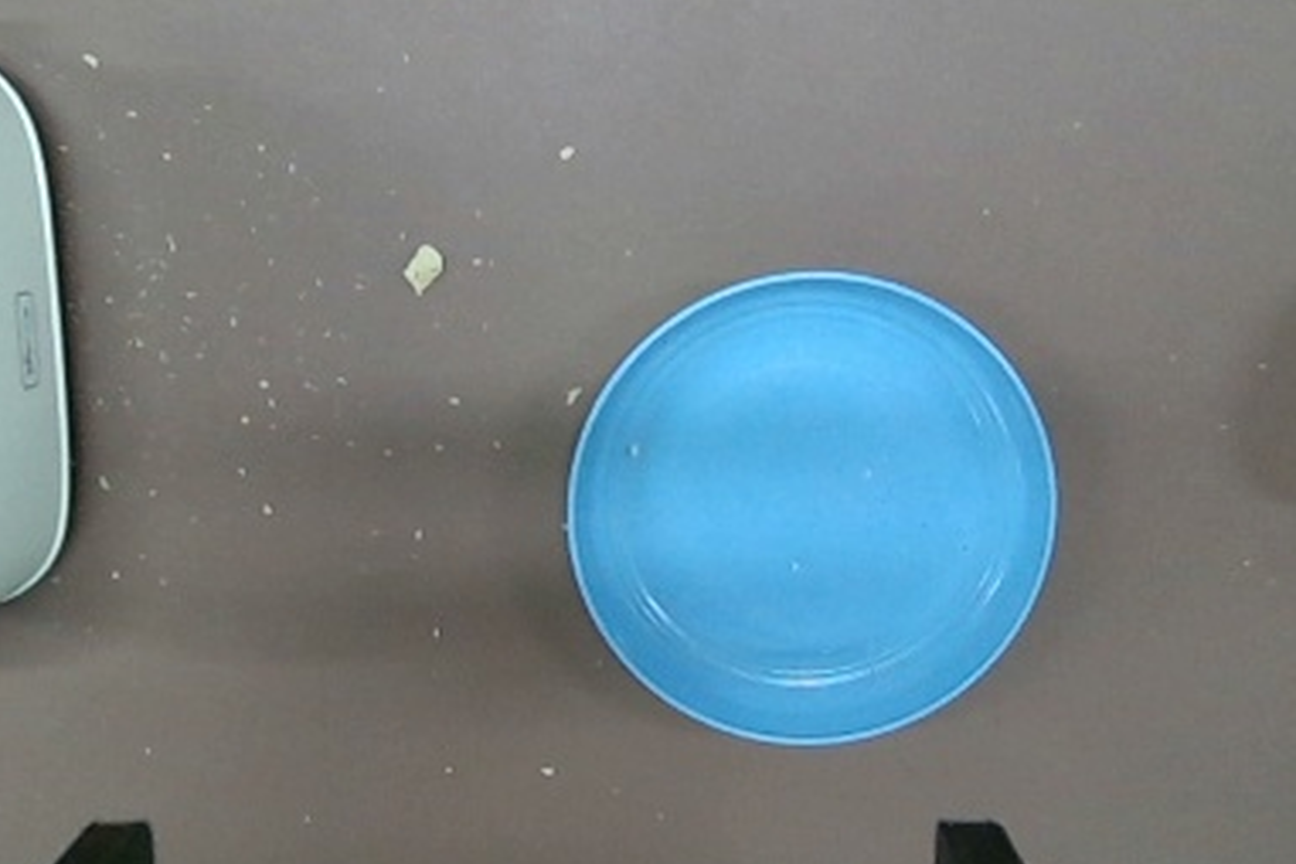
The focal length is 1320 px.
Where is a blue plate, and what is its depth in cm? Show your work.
Location: (814, 464)
Opposite edges: (569, 508), (1056, 508)
Span in the image = 1056 - 569 = 487 px
True span ≈ 19.8 cm
Depth = focal length · true span / span in the image = 1320 · 19.8 / 487 = 53.7 cm
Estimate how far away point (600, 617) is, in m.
0.545
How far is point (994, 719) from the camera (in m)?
0.575
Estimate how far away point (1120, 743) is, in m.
0.577
